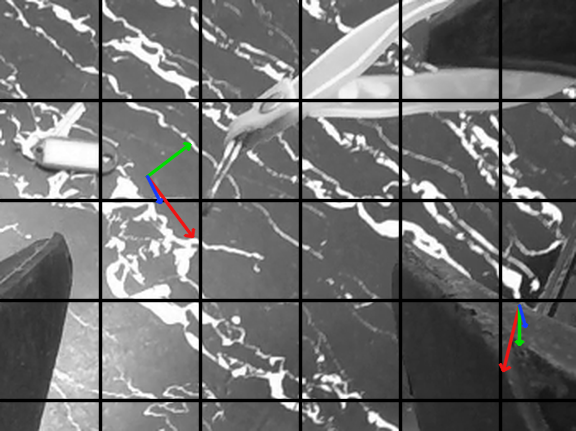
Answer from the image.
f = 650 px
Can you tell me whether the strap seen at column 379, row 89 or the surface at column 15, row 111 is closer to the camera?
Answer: strap seen at column 379, row 89
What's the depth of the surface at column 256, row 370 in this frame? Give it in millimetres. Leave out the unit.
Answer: 345
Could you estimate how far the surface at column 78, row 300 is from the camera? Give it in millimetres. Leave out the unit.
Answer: 327
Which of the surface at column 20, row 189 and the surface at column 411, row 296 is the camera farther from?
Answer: surface at column 20, row 189
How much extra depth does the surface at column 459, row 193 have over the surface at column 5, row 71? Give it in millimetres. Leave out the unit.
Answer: 88
